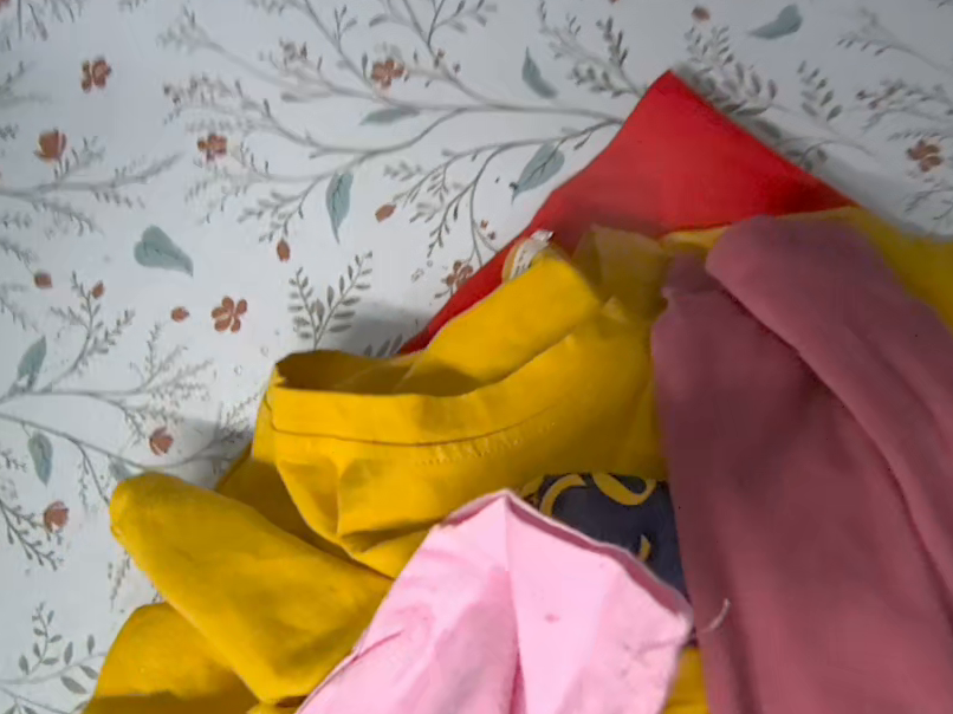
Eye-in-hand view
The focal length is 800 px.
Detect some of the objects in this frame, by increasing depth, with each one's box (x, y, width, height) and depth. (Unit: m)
navy blue cloth: [523, 473, 163, 120], 0.250 m
red cloth: [404, 73, 448, 278], 0.362 m

